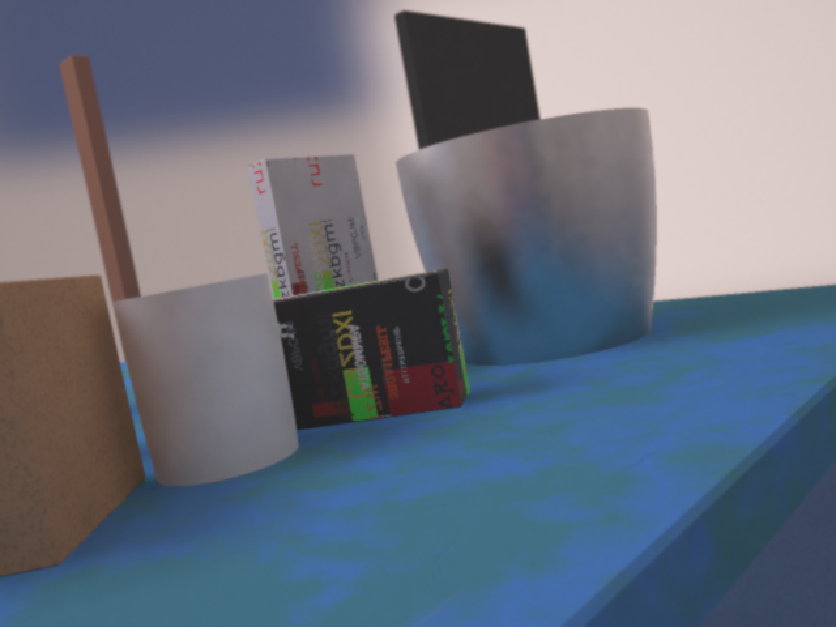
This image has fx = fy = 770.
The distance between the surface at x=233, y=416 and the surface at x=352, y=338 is 78 millimeters.
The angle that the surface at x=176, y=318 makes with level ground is 90 degrees.
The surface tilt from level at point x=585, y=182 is 86 degrees.
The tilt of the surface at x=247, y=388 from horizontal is 89 degrees.
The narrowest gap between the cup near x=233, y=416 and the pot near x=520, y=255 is 129 millimeters.
